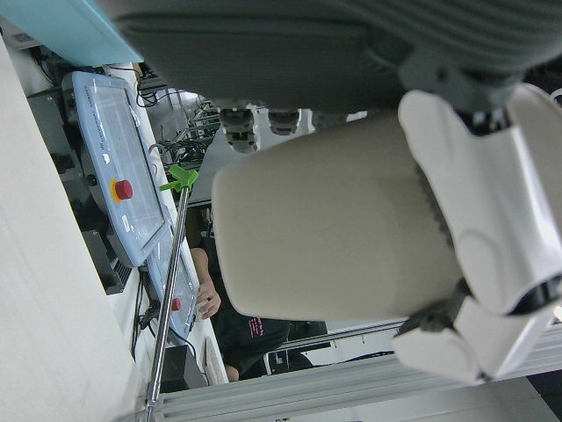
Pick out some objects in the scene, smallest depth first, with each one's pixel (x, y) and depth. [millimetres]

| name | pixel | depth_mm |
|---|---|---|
| light blue panel | [77, 31] | 533 |
| metal rod | [152, 395] | 578 |
| light blue panel | [107, 111] | 634 |
| light blue panel | [181, 321] | 993 |

